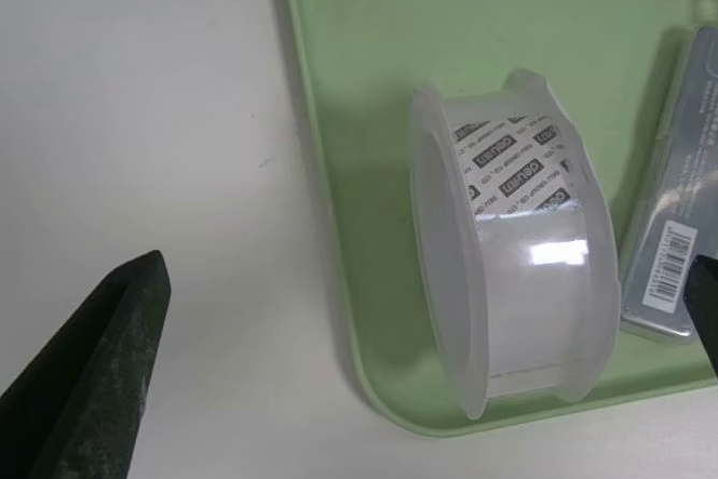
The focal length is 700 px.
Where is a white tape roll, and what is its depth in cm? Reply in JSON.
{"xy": [511, 213], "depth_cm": 17.9}
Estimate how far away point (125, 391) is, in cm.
10.1
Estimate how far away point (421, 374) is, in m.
0.28
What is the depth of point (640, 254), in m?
0.27
